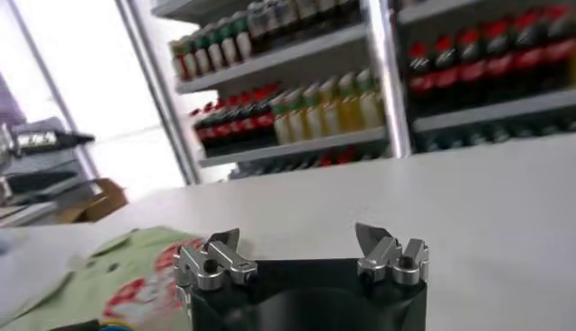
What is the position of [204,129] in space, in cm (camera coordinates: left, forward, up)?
(40.2, 138.2, 18.5)

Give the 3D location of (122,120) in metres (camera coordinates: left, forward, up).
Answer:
(1.405, 2.473, 0.400)

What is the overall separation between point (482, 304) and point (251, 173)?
133.0cm

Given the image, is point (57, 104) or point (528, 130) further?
point (57, 104)

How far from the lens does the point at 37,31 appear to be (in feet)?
8.025

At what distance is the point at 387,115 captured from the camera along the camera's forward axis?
96.0 centimetres

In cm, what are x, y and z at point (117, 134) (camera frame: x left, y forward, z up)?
(149.8, 255.4, 29.7)

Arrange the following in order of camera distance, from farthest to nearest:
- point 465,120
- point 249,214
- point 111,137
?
point 111,137 → point 465,120 → point 249,214

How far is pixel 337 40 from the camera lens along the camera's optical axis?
40.07 inches

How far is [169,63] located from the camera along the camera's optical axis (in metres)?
2.087

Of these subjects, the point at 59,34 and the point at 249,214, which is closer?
the point at 249,214

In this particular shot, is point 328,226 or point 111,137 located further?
point 111,137

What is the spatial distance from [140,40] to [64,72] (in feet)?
3.179

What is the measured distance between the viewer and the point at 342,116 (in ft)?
3.711

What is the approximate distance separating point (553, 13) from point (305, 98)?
2.529 ft

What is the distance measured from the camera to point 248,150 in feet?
4.326

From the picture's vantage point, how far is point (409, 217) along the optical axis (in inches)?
15.01

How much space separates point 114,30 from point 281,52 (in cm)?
174.8

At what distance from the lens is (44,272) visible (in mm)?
545

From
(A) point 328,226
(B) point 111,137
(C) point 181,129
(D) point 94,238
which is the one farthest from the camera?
(B) point 111,137

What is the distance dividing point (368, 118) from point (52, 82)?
2.879 meters

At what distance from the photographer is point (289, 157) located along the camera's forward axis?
1.503m

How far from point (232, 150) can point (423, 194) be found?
106.1 centimetres
